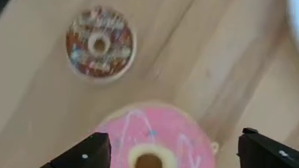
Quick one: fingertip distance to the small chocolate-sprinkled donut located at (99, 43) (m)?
0.092 meters
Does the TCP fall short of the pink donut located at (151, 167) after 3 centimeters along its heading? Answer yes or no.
yes
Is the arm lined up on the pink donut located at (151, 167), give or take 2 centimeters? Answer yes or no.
no
